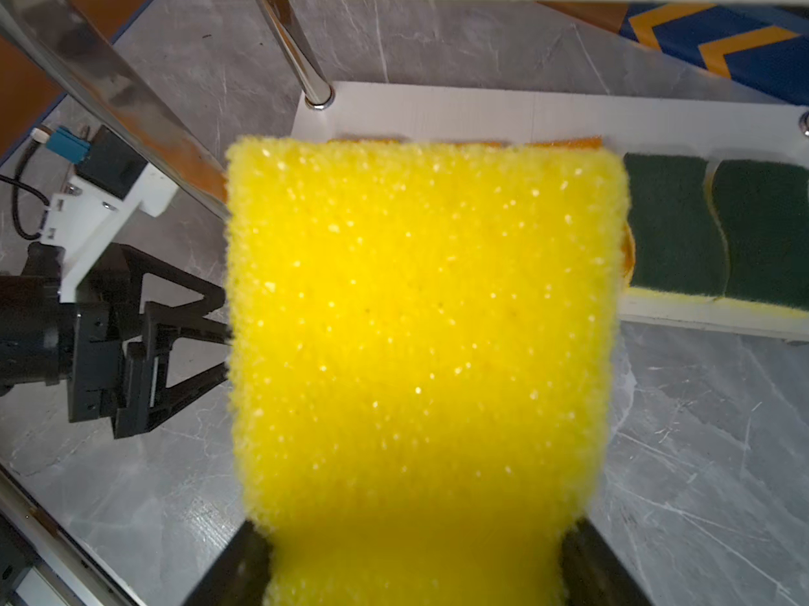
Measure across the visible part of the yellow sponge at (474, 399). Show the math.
Physical size ≈ 6.9 cm
Edges: (230, 398), (609, 401)
Apparent size = √((609 - 230)² + (401 - 398)²) = 379 px
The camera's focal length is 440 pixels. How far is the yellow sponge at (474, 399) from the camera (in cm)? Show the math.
Depth = focal length × physical size / apparent size = 440 × 6.9 / 379 = 8.0 cm
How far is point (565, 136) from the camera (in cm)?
40.7
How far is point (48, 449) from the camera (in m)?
0.425
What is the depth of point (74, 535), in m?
0.400
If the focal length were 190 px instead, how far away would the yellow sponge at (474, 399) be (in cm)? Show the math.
Depth = focal length × physical size / apparent size = 190 × 6.9 / 379 = 3.5 cm
